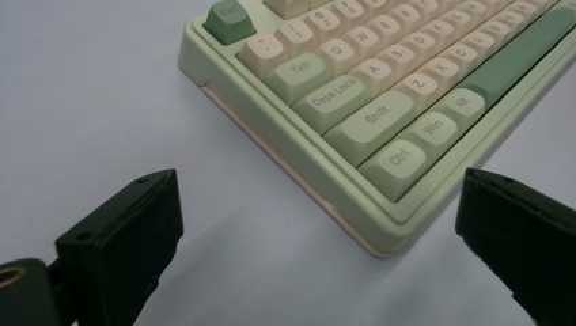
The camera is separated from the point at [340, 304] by 10 cm.
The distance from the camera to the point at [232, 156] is 14 cm.
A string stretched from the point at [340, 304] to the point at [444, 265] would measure 5 cm.
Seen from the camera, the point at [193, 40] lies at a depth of 14 cm.
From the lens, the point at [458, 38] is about 16 cm away.
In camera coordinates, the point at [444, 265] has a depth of 12 cm.
